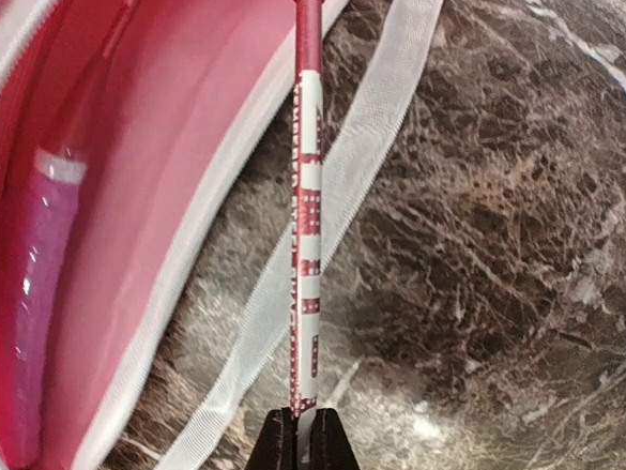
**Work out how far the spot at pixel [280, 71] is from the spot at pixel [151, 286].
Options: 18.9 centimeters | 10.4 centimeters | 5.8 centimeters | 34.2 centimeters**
10.4 centimeters

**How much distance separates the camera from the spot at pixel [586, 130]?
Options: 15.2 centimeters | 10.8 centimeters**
10.8 centimeters

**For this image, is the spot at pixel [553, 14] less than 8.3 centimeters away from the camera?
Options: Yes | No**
No

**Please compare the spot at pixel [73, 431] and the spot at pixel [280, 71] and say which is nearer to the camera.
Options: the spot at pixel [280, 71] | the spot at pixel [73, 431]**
the spot at pixel [280, 71]

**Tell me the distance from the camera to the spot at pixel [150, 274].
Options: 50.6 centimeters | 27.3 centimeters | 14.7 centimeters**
14.7 centimeters

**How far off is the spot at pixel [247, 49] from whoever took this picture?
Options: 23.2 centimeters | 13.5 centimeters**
13.5 centimeters

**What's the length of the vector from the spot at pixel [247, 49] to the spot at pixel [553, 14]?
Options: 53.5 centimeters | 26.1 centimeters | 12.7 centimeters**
12.7 centimeters

